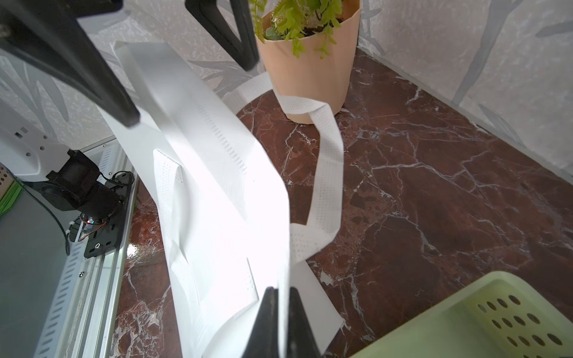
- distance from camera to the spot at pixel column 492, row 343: 21.4 cm.
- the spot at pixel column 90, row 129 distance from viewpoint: 63.0 cm.
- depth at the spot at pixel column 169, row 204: 19.2 cm.
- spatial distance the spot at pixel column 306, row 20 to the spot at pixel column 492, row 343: 43.3 cm.
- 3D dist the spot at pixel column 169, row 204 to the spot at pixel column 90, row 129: 67.9 cm.
